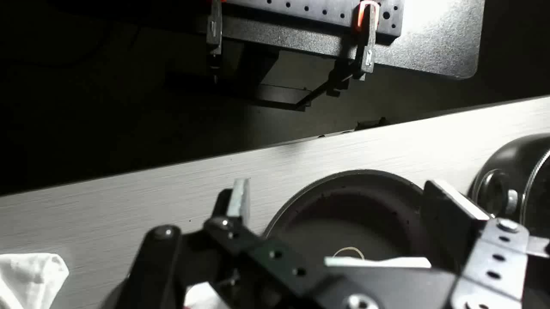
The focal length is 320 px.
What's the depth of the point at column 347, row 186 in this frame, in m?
About 0.460 meters

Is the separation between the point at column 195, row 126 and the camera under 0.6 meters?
Nope

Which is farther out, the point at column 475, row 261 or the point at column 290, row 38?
The point at column 290, row 38

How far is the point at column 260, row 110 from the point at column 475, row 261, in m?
About 1.233 meters

